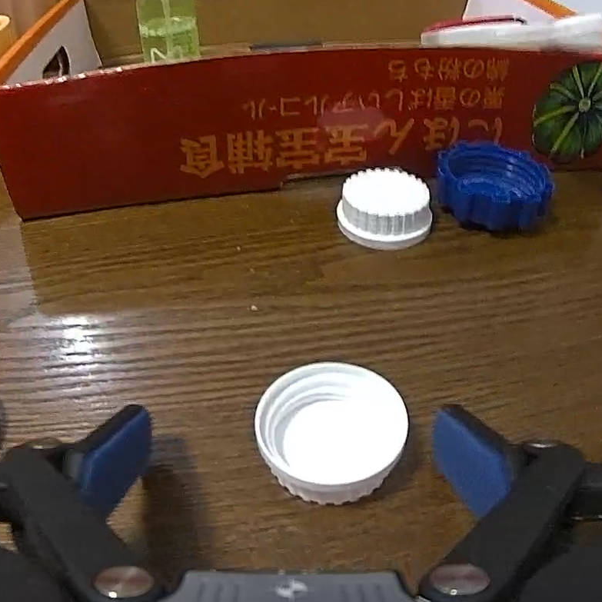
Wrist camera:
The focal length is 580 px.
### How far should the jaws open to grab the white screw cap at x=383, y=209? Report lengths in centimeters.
3.9 centimetres.

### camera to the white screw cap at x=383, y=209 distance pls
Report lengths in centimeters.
22.9 centimetres.

